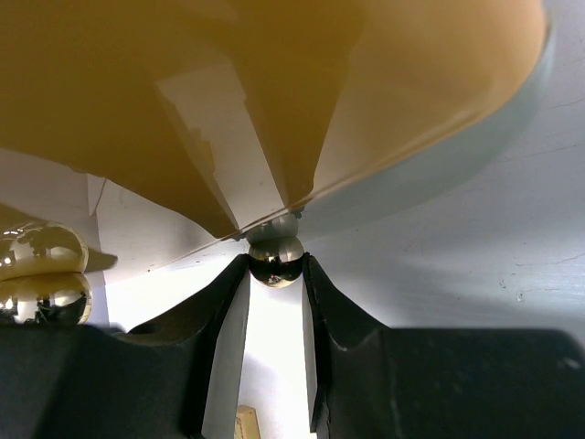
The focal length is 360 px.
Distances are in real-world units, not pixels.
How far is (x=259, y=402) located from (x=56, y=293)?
0.219m

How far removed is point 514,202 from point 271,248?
3.53 inches

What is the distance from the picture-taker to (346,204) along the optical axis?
0.190 metres

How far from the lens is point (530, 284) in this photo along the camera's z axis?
12.4 cm

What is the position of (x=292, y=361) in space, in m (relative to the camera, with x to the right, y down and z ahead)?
(0.000, 0.091, 0.238)

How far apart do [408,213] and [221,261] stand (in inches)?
7.33

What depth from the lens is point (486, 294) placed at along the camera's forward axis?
0.447ft

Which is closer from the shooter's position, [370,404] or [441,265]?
[370,404]

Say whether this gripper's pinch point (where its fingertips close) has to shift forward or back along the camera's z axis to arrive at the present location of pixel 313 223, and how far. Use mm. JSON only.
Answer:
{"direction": "forward", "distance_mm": 63}

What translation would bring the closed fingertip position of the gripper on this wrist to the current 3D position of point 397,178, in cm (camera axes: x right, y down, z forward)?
(5.4, -3.8, 1.5)

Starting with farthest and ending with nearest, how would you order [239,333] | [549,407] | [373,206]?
[373,206] > [239,333] > [549,407]

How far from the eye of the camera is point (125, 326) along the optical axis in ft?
2.018

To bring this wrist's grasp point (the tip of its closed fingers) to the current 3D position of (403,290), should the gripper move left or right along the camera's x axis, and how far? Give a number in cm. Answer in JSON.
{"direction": "right", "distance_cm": 5.8}

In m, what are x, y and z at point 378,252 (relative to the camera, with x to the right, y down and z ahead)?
(0.042, 0.014, 0.176)

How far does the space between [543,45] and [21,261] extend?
0.171m

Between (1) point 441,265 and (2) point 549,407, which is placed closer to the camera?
(2) point 549,407

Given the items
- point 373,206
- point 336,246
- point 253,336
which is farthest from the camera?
point 253,336

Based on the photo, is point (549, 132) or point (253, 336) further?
point (253, 336)

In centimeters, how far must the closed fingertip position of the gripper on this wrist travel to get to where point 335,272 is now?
6.0

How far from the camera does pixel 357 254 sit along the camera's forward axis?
186mm

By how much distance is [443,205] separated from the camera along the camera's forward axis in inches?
5.80

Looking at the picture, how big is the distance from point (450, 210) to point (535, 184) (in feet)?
0.104

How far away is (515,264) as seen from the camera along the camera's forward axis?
0.128 meters

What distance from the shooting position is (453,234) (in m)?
0.145

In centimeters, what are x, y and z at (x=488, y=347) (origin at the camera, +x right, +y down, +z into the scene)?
(1.8, 1.1, 3.3)

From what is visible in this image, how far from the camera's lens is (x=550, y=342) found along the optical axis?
3.3 cm
